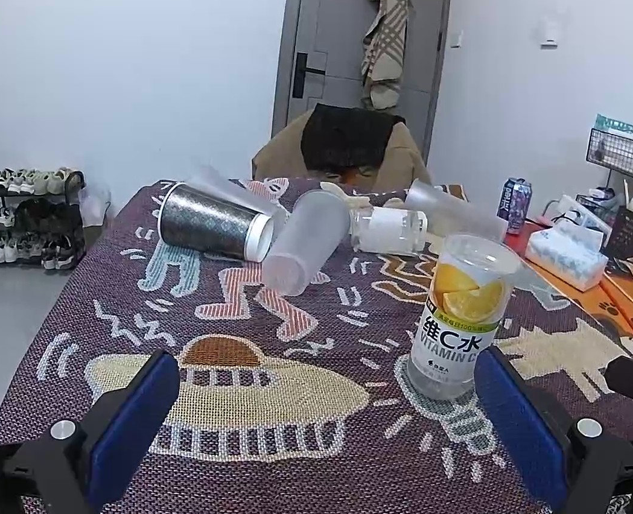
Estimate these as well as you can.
Prompt: How far does the camera sit from the surface at 601,315? Round it. Tell me briefly.
Response: 17 inches or so.

Prompt: Distance from camera to the surface at 297,341: does it exceed 30 inches? Yes or no?
Response: no

Prompt: How far is the surface at 485,148 from where the picture was taken? Round it. Tell me briefly.
Response: 59 inches from the camera.

Prompt: Give the 3D distance separating the surface at 485,148 and the surface at 297,341. Round it. Tell me briefly.
Response: It comes to 59 inches.

Prompt: Estimate, in the real 3D scene, the distance from the surface at 520,458 to the surface at 157,391. Round it. Tell me briefly.
Response: I'd say 4 inches.

Prompt: How far into the scene is the surface at 157,391, counting from the camera? Round it. Tell me briefly.
Response: 4 inches from the camera.

